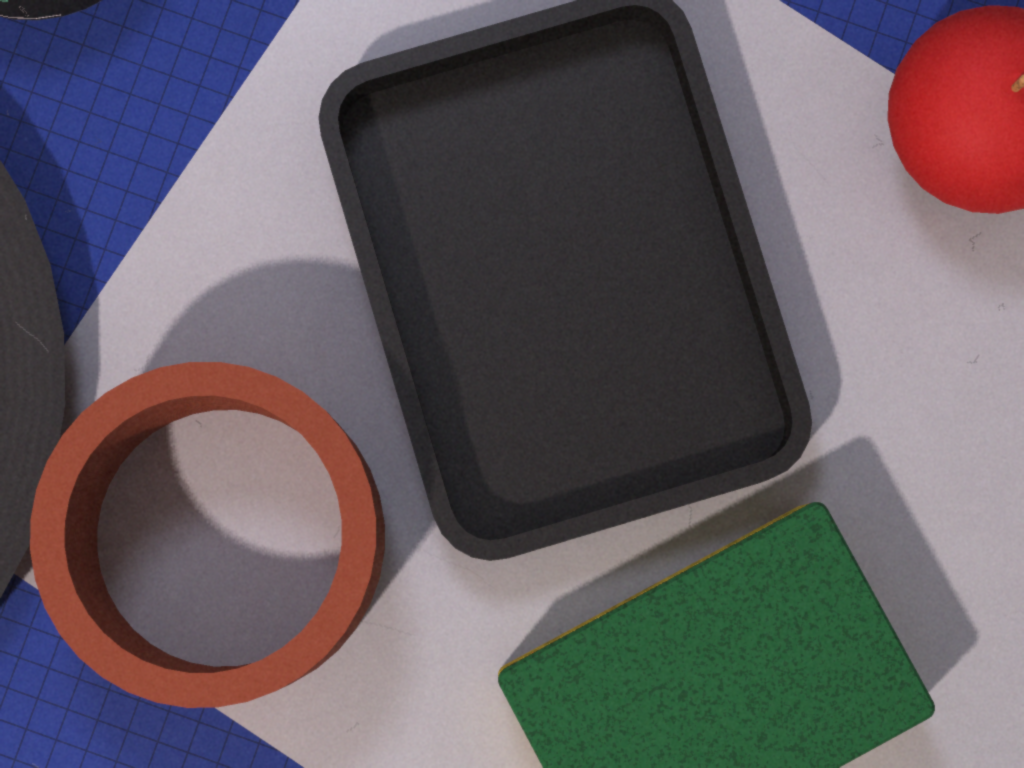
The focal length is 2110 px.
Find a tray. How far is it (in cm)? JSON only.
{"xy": [563, 274], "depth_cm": 63.0}
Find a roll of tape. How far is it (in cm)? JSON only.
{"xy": [83, 497], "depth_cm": 59.5}
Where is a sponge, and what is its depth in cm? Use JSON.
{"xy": [727, 664], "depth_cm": 59.2}
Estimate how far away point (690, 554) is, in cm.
62.5
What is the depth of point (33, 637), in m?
0.621
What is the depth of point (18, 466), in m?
0.611
